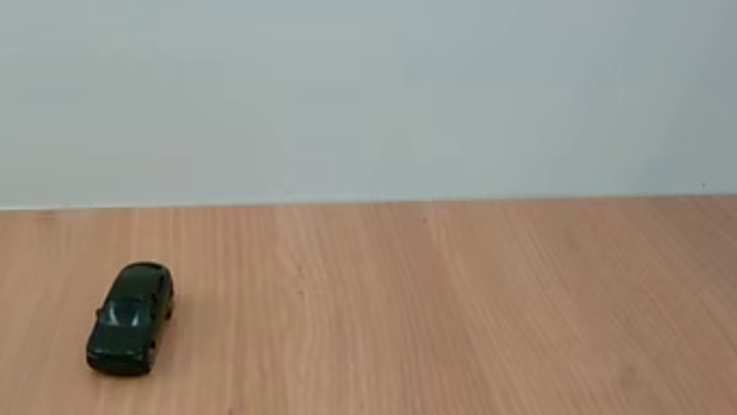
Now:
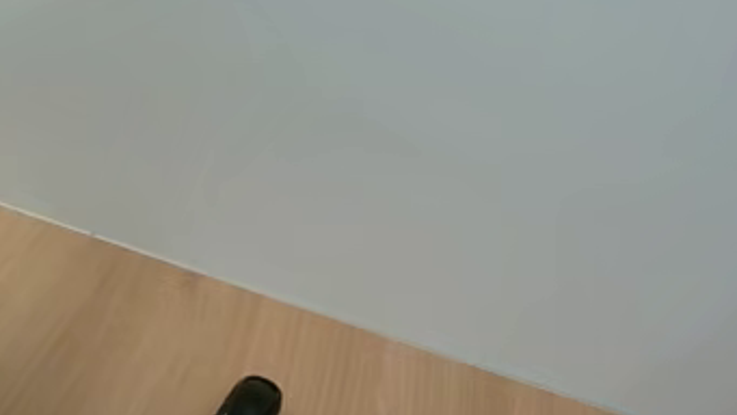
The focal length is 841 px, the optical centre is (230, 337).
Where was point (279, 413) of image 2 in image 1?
[175, 293]
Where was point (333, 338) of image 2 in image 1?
[217, 221]
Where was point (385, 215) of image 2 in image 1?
[218, 64]
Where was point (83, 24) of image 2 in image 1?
out of view
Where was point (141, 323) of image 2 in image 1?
[2, 267]
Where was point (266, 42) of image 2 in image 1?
out of view
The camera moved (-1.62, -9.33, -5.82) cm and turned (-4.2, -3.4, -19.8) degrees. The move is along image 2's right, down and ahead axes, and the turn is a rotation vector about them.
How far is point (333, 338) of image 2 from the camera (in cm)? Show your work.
Same point in image 1: (217, 221)
Lens distortion: small
With the camera's turn undone = (217, 221) rotated by (4.2, 3.4, 19.8) degrees = (317, 169)
Parallax in y = 169 − 338 = -169 px
Pixels from centre = 169 − 337 = -168 px
Depth = (focal length × move down − pixels from centre × move ahead) / parallax = (841 × (-9.33) − (-168) × (-5.82)) / (-169) = (-7846.53 − 977.76) / (-169) = -8824.29 / (-169) = 52.2 cm
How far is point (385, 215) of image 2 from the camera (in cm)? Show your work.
Same point in image 1: (218, 64)
Lens distortion: small
With the camera's turn undone = (218, 64) rotated by (4.2, 3.4, 19.8) degrees = (374, 15)
Parallax in y = 15 − 215 = -200 px
Pixels from centre = 15 − 337 = -322 px
Depth = (focal length × move down − pixels from centre × move ahead) / parallax = (841 × (-9.33) − (-322) × (-5.82)) / (-200) = (-7846.53 − 1874.04) / (-200) = -9720.57 / (-200) = 48.6 cm
